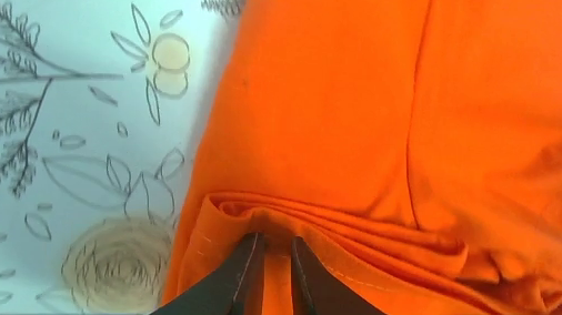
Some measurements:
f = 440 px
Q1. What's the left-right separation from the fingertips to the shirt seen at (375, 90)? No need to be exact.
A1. 3 centimeters to the right.

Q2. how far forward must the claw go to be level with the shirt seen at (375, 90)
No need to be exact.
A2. 3 centimeters.

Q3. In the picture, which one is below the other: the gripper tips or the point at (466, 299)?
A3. The point at (466, 299).

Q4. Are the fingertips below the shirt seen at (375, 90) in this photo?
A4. Yes.

